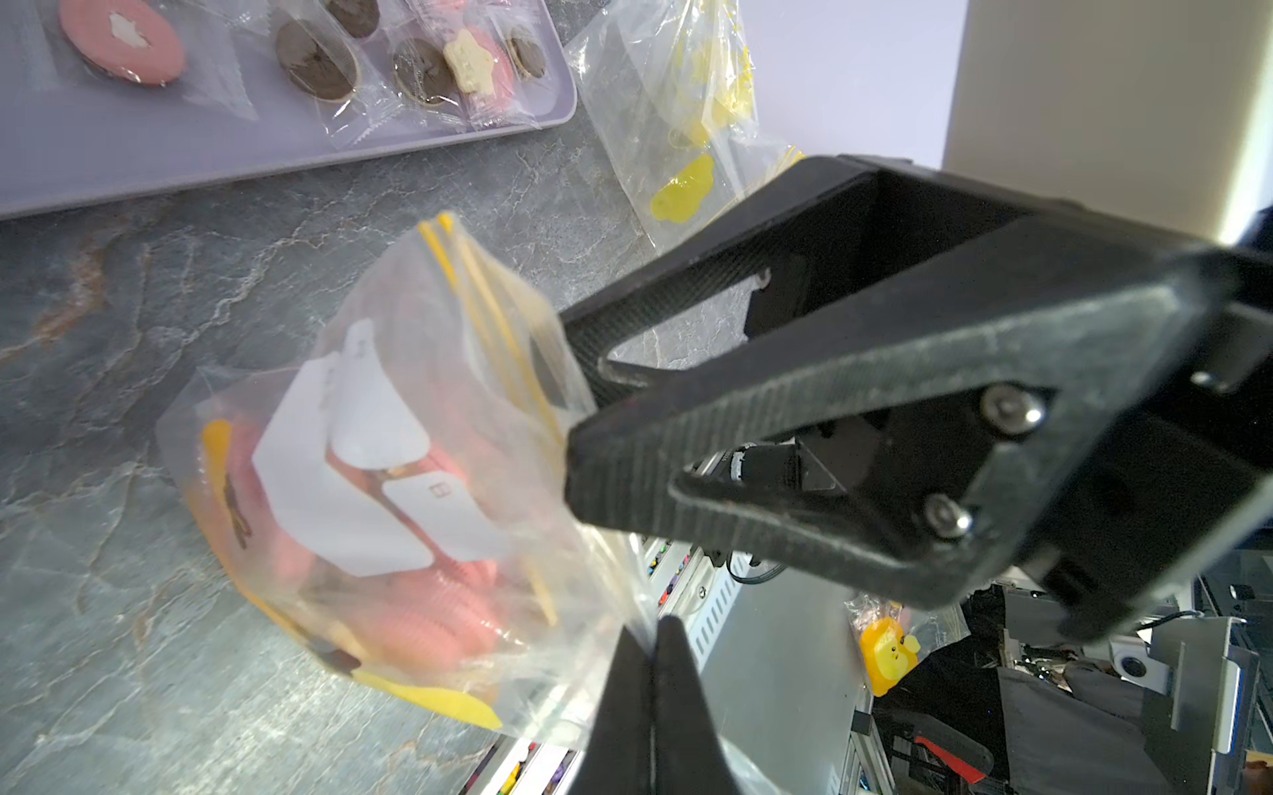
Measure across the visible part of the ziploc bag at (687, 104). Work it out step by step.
Real size ≈ 13.4 cm
Edges: (601, 141), (752, 77)
Size in pixels = √((752 - 601)² + (141 - 77)²) = 164 px
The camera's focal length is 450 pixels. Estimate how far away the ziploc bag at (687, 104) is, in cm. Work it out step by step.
Distance from the camera = focal length × real size / size in pixels = 450 × 13.4 / 164 = 36.8 cm
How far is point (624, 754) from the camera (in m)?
0.062
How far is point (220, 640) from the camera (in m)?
0.174
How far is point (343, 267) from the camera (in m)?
0.221
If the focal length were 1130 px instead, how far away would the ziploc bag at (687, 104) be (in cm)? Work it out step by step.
Distance from the camera = focal length × real size / size in pixels = 1130 × 13.4 / 164 = 92.3 cm
